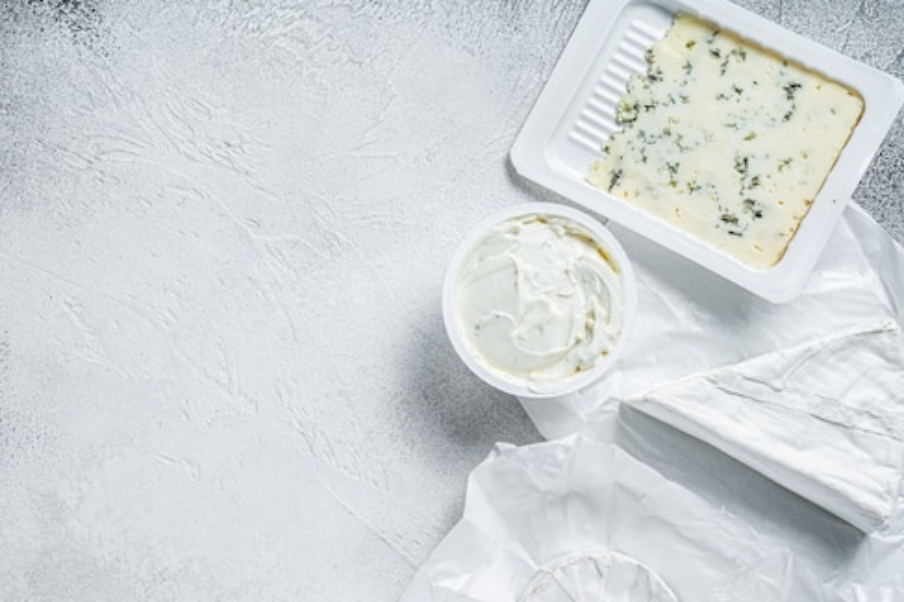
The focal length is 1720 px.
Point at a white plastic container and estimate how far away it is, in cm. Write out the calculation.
Position in the image: (525, 382)
Edge pixels: (477, 375), (601, 225)
Size in the image = √((601 - 477)² + (375 - 225)²) = 195 px
Actual size ≈ 9.6 cm
Distance = focal length × actual size / size in the image = 1720 × 9.6 / 195 = 84.7 cm
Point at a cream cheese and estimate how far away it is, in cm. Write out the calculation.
Position in the image: (539, 301)
Edge pixels: (484, 234), (597, 363)
Size in the image = √((597 - 484)² + (363 - 234)²) = 171 px
Actual size ≈ 8.5 cm
Distance = focal length × actual size / size in the image = 1720 × 8.5 / 171 = 85.5 cm
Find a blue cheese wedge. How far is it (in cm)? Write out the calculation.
Position in the image: (727, 141)
Edge pixels: (619, 119), (834, 160)
Size in the image = √((834 - 619)² + (160 - 119)²) = 219 px
Actual size ≈ 11.2 cm
Distance = focal length × actual size / size in the image = 1720 × 11.2 / 219 = 88.0 cm
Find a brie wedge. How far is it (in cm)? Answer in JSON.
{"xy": [808, 417], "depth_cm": 85.0}
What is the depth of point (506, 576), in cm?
87.3
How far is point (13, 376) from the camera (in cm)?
89.6
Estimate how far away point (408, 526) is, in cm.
88.4
